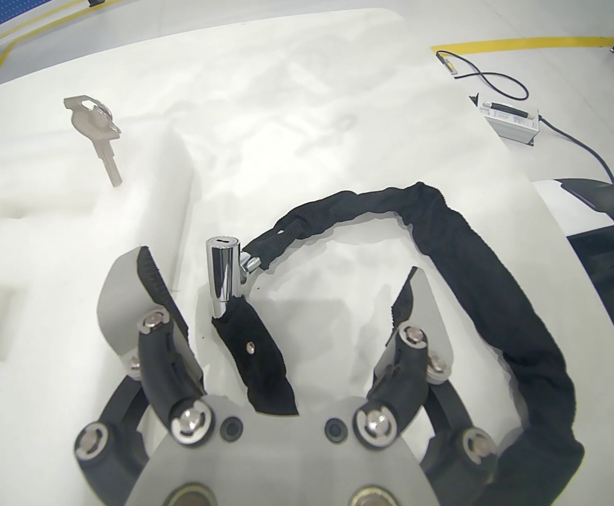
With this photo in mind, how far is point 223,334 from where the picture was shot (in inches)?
5.54

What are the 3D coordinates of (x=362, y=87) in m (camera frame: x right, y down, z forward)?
(0.057, -0.171, 0.254)

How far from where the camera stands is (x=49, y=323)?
0.119m

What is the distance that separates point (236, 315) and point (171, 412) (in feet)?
0.266

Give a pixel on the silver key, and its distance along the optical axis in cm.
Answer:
(98, 131), 13.9 cm

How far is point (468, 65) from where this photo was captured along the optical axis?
1.181 m

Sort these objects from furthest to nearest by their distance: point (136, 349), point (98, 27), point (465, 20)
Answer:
point (98, 27)
point (465, 20)
point (136, 349)

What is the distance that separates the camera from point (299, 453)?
54 millimetres

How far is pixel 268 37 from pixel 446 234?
1.044ft

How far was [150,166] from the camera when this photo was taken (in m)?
0.155

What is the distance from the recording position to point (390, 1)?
1.449m

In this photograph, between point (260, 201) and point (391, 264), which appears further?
point (260, 201)

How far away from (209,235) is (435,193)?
0.160m

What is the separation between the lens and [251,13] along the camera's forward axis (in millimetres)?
1438

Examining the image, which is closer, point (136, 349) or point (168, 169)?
point (136, 349)

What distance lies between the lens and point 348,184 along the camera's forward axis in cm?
20.5

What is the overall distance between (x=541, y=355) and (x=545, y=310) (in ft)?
0.153

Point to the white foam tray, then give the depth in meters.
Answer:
[142, 187], 0.150 meters

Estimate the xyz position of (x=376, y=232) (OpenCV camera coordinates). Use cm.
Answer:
(5.1, -1.5, 18.6)
